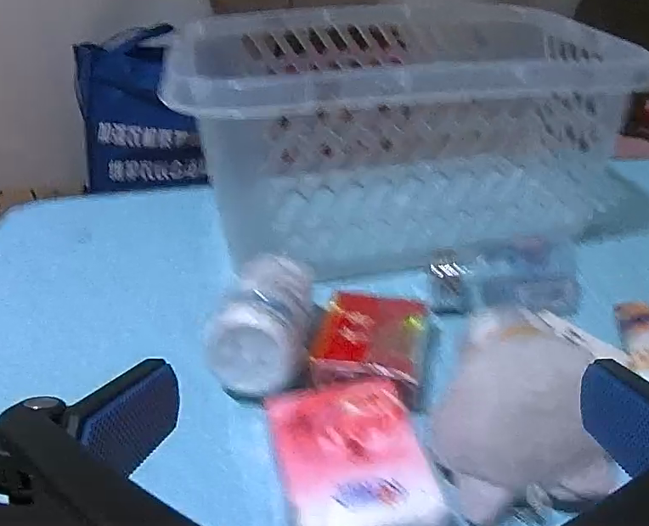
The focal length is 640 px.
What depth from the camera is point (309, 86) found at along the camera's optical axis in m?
0.286

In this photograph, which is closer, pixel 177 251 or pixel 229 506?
pixel 229 506

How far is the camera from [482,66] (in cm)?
29.8

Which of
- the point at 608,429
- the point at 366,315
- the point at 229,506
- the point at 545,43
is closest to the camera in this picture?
the point at 608,429

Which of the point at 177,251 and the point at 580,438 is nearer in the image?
the point at 580,438

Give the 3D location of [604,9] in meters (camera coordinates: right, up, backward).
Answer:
(0.629, 0.573, -1.254)

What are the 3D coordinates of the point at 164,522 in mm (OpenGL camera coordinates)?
(-20, -32, -71)

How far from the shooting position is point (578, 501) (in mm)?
226

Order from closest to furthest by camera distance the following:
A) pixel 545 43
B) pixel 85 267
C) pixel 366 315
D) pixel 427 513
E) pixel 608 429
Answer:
pixel 608 429 < pixel 427 513 < pixel 366 315 < pixel 85 267 < pixel 545 43

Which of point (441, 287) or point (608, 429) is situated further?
point (441, 287)

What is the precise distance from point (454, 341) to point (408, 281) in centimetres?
6.0

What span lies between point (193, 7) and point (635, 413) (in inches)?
43.47

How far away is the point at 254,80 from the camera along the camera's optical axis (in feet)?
0.937

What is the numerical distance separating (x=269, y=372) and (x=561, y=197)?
21.4 cm

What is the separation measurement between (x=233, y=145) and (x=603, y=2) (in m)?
1.280

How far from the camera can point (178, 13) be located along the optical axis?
104.9 centimetres

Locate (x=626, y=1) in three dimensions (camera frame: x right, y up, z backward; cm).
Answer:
(66.3, 57.8, -120.2)

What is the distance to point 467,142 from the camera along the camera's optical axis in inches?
13.05

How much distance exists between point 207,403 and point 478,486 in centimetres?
13.2

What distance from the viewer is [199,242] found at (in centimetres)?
41.8

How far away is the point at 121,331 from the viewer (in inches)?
13.33

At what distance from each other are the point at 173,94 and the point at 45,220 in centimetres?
20.8

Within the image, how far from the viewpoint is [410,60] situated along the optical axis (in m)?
0.469
